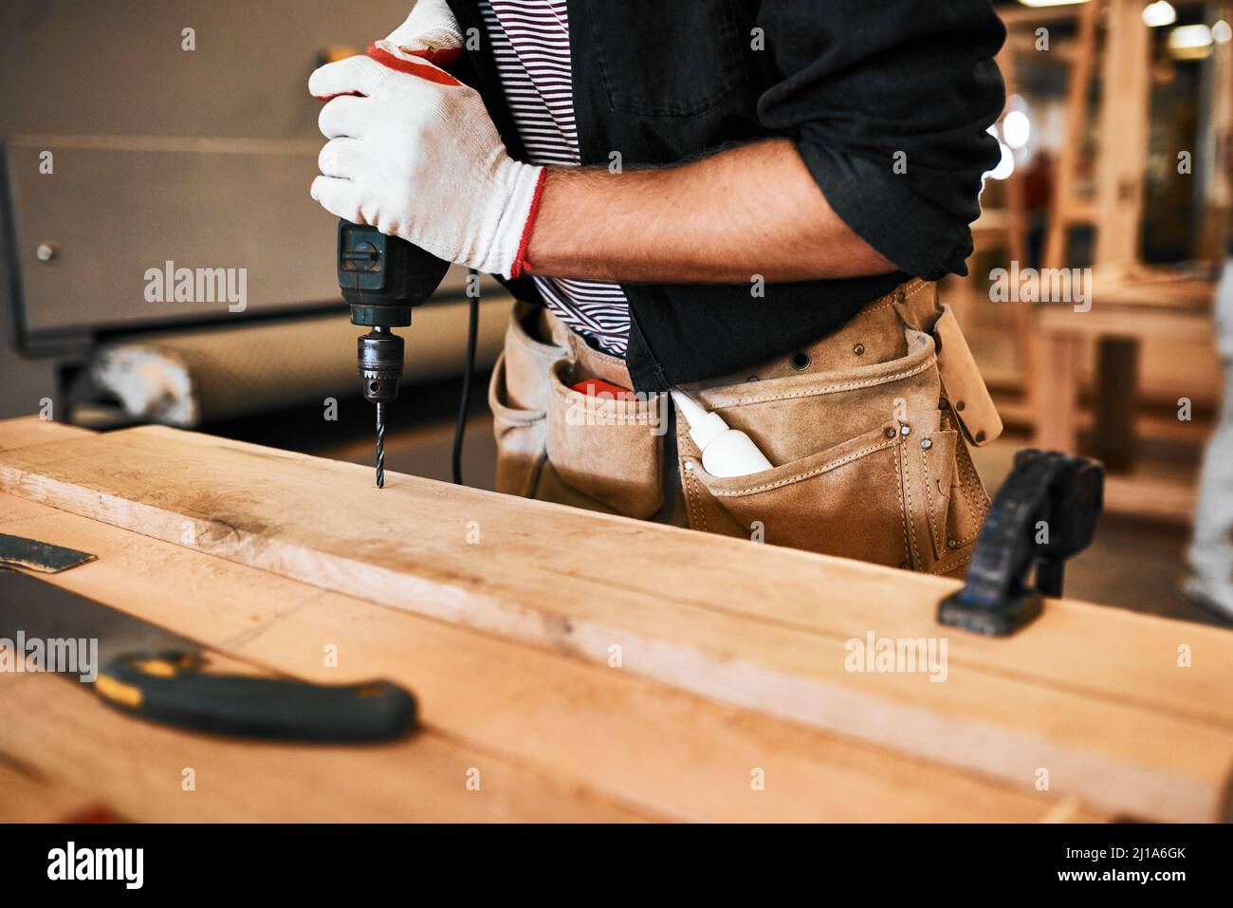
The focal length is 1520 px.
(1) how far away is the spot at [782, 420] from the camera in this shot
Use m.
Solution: 1.130 m
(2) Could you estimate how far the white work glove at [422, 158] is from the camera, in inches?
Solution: 40.7 in
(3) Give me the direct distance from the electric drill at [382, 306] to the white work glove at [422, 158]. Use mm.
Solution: 110 mm
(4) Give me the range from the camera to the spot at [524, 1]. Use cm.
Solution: 111.1 cm
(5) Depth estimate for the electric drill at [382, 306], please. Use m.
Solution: 1.076 m
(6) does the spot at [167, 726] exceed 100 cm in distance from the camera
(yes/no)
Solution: No
